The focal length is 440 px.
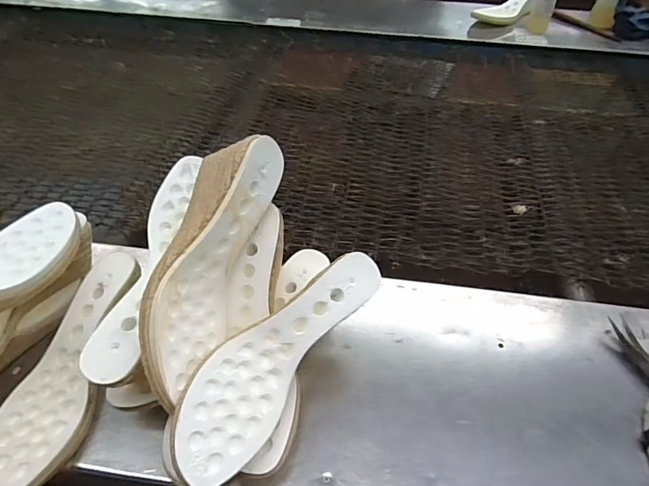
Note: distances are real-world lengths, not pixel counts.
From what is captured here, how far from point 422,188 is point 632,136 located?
17.39 inches

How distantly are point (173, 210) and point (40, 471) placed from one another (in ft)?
0.843

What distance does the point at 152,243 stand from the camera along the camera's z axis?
45.1 cm

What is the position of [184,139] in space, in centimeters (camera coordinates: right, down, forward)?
(-25.1, -18.7, 82.0)

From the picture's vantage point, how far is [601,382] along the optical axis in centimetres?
44.8

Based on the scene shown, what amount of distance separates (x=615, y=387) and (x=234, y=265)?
1.345ft

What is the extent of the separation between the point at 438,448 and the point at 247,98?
750 millimetres

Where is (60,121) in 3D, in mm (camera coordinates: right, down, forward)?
(-499, -231, 880)

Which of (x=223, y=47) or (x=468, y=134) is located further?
(x=223, y=47)

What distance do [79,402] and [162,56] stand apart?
0.857 metres

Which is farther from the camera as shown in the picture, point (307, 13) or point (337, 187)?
point (307, 13)

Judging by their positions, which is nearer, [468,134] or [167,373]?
[167,373]

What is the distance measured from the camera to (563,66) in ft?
3.229

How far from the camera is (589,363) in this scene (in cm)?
46.2

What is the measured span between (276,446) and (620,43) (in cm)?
116.9

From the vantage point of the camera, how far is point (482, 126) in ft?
2.716

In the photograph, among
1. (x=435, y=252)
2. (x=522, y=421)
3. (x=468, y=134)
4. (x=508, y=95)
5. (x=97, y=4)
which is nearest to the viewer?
(x=522, y=421)

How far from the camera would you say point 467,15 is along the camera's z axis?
114.2cm

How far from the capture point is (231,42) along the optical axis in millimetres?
1098

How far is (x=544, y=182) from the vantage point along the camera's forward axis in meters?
0.708

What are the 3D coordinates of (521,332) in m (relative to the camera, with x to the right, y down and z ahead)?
(0.225, 0.101, 0.487)

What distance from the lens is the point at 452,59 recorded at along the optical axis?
1.009 meters

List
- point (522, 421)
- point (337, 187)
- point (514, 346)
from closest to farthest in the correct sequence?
point (522, 421), point (514, 346), point (337, 187)
